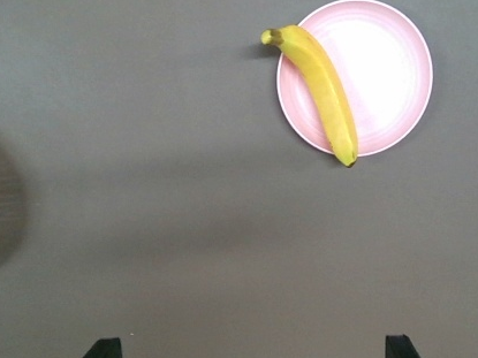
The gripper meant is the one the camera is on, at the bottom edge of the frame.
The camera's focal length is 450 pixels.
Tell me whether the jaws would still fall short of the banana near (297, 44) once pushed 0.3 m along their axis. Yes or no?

Yes

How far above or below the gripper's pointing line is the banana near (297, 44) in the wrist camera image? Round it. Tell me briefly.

0.18 m up relative to the gripper axis.

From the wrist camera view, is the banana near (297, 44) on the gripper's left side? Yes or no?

No

